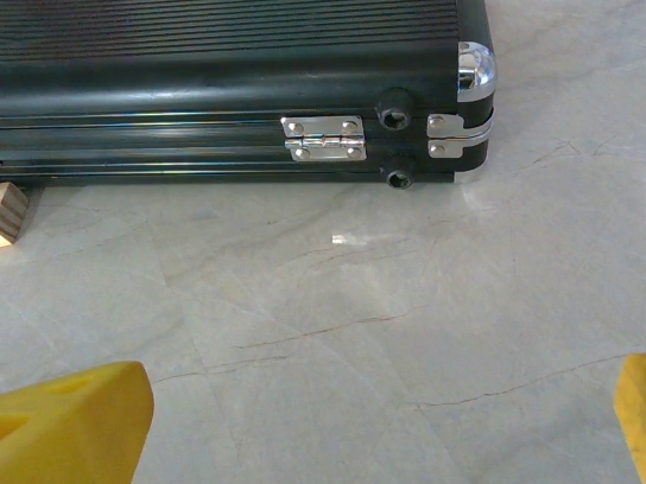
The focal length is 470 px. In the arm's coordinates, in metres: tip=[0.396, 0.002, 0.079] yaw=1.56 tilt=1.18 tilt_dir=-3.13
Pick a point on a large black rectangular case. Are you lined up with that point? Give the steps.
Large black rectangular case: at (239, 30)
Going straight down, the gripper lands at: (397, 467)
Error right in the image ≈ -0.056 m
Error up in the image ≈ 0.141 m
Image right, in the arm's axes = (cos(yaw), sin(yaw)) = (cos(1.56), sin(1.56)) = (0.011, 1.000)
Image up, in the arm's axes = (-sin(yaw), cos(yaw)) = (-1.000, 0.011)
Move = error right × image right + error up × image up = -0.056 × (0.011, 1.000) + 0.141 × (-1.000, 0.011) = (-0.142, -0.054) m
Goal = tip + move = (0.396, 0.002) + (-0.142, -0.054) = (0.254, -0.052) m
Length of the move = √((-0.142)² + (-0.054)²) = 0.152 m
Lined up (within 0.02 m)? 0.152 ≥ 0.02, so no
